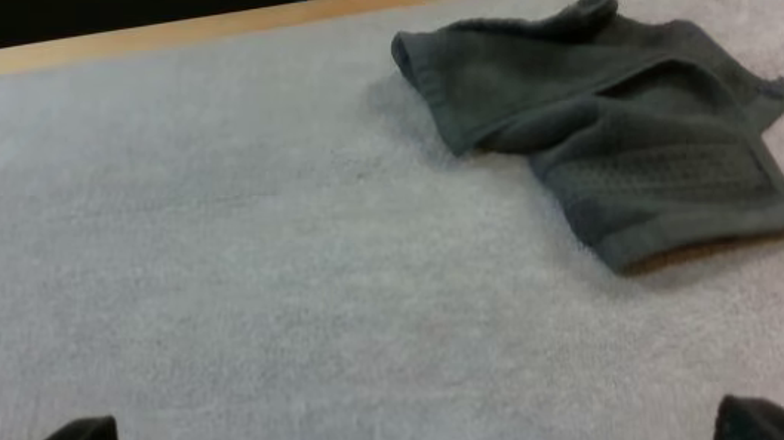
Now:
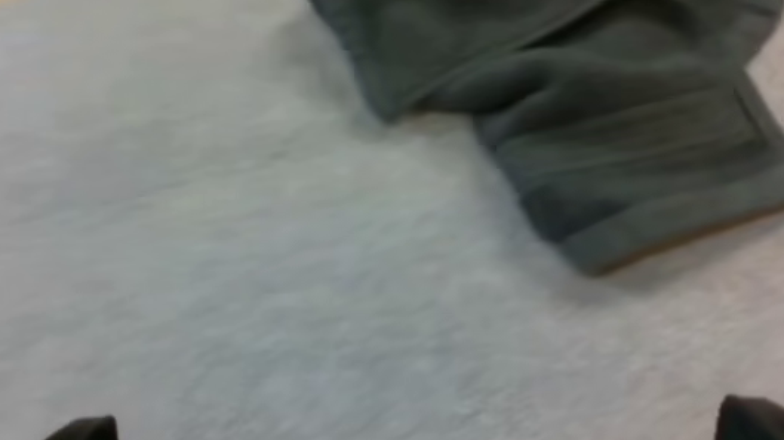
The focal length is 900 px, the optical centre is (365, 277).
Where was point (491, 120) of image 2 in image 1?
[544, 155]
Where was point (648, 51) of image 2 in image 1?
[680, 110]
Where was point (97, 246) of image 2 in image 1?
[198, 233]
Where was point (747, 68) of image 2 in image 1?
[761, 136]
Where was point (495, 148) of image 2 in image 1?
[546, 177]
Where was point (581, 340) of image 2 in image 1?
[612, 320]
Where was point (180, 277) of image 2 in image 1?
[269, 259]
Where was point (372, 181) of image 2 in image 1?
[441, 198]
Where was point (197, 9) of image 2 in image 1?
[300, 68]
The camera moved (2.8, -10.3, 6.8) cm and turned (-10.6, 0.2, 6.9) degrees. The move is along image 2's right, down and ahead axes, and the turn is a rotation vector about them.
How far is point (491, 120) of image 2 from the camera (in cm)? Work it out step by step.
In image 1: (544, 155)
Lens distortion: small
Without the rotation = (544, 155) rotated by (10.6, -0.2, -6.9) degrees = (522, -42)
Disparity in y = -42 - 120 = -162 px
Pixels from centre = -42 - 277 = -319 px
Depth = (focal length * move down - pixels from centre * move ahead) / disparity = (900 * (-10.3) - (-319) * 6.8) / (-162) = (-9270 - (-2169.2)) / (-162) = -7100.8 / (-162) = 43.8 cm
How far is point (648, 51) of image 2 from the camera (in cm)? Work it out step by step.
In image 1: (680, 110)
Lens distortion: small
Without the rotation = (680, 110) rotated by (10.6, -0.2, -6.9) degrees = (661, -109)
Disparity in y = -109 - 51 = -160 px
Pixels from centre = -109 - 277 = -386 px
Depth = (focal length * move down - pixels from centre * move ahead) / disparity = (900 * (-10.3) - (-386) * 6.8) / (-160) = (-9270 - (-2624.8)) / (-160) = -6645.2 / (-160) = 41.5 cm
